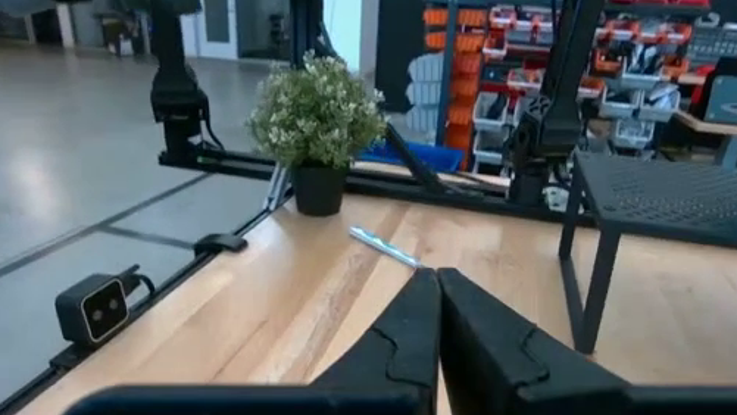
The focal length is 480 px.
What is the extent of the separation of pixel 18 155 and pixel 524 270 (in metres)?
3.922

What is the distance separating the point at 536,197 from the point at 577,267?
158mm

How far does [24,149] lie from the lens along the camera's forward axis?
3.528 m

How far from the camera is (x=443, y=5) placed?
8.431 ft

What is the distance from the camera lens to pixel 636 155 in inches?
81.57

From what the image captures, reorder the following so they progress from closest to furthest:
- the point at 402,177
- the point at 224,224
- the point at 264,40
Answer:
1. the point at 402,177
2. the point at 224,224
3. the point at 264,40

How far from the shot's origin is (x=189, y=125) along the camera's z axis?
835 millimetres

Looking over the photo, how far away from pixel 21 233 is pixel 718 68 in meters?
3.224

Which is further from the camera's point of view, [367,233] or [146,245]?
[146,245]

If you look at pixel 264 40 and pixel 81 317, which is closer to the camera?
pixel 81 317

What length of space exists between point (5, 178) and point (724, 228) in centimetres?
365.6

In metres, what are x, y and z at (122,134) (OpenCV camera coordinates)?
(-2.054, -0.611, 4.037)

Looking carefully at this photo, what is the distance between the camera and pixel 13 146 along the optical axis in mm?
3586

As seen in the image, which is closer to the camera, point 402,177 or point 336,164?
point 336,164

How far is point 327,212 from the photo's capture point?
27.09 inches

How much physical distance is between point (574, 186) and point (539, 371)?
0.564 m

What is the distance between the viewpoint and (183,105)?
2.678 ft

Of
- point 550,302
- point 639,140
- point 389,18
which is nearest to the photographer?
point 550,302

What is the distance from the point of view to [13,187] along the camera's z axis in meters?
2.860

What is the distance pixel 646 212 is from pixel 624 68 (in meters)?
1.933

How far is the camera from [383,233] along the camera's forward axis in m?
0.645

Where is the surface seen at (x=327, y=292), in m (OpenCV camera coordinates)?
(-0.043, 0.090, 0.509)

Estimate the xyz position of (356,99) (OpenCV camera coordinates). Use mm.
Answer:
(-15, -139, 613)
